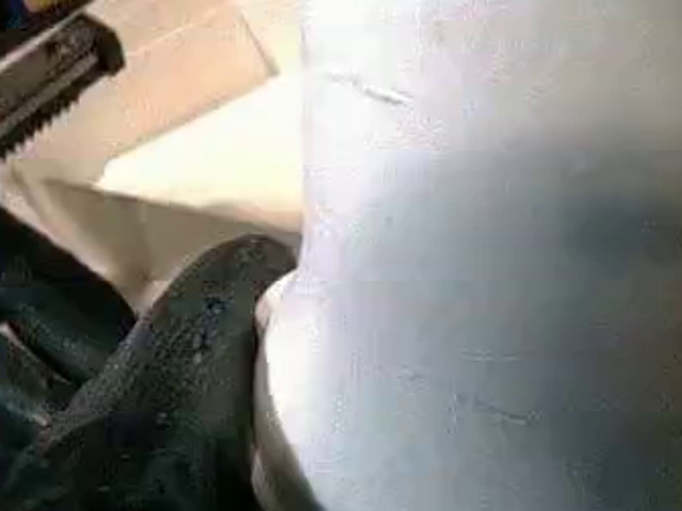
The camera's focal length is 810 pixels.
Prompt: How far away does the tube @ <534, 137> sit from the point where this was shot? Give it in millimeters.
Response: The tube @ <534, 137> sits about 53 millimeters away.

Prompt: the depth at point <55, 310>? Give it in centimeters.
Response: I'd say 19.8 centimeters.

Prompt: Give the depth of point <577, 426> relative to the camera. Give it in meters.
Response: 0.063 meters, roughly.

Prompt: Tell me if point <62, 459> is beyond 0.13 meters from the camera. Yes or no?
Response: no

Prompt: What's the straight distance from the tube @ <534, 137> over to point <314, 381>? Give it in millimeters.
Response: Roughly 30 millimeters in a straight line.

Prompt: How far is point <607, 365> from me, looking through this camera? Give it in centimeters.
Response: It's about 6.1 centimeters away.

